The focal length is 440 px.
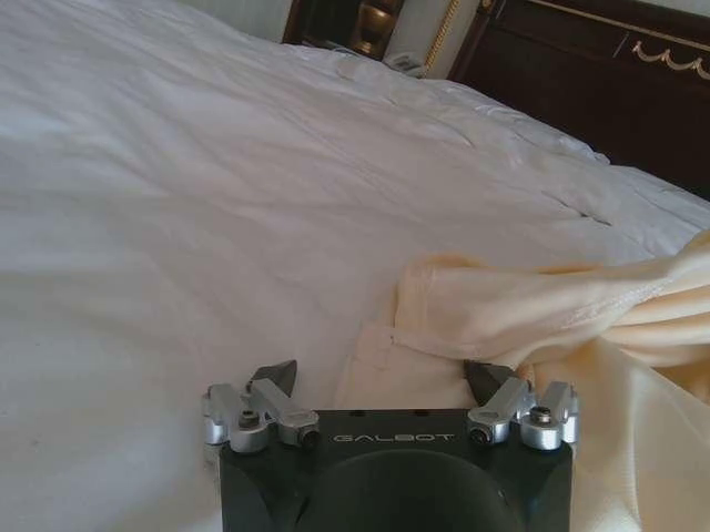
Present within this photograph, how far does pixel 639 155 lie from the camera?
5.540ft

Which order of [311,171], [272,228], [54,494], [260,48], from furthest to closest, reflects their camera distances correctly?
1. [260,48]
2. [311,171]
3. [272,228]
4. [54,494]

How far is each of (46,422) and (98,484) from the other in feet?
0.094

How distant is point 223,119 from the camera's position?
1.545 feet

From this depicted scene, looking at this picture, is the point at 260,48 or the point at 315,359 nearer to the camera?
the point at 315,359

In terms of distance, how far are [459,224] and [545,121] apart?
5.608 feet

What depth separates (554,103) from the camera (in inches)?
75.25

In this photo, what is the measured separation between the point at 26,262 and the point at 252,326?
10.5 cm

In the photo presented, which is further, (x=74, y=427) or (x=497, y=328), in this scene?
(x=497, y=328)

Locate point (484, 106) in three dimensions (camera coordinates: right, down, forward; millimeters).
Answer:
(509, -664, 1744)

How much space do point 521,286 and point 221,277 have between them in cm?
17.3

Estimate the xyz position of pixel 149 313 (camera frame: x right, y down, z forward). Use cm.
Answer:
(-9.4, 1.9, 19.7)

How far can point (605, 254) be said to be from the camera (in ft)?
2.041

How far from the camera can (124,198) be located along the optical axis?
0.918 ft

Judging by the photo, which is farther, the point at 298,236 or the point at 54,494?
the point at 298,236

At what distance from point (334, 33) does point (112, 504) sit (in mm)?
3763

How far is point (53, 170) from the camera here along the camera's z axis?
0.274 meters

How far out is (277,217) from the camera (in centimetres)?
34.6

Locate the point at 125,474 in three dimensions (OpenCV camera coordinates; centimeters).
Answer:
(-7.2, 6.3, 13.4)

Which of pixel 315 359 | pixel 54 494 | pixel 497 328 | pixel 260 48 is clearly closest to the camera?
pixel 54 494

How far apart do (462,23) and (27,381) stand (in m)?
2.581

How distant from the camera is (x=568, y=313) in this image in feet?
0.809

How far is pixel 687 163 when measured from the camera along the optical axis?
1.577 m
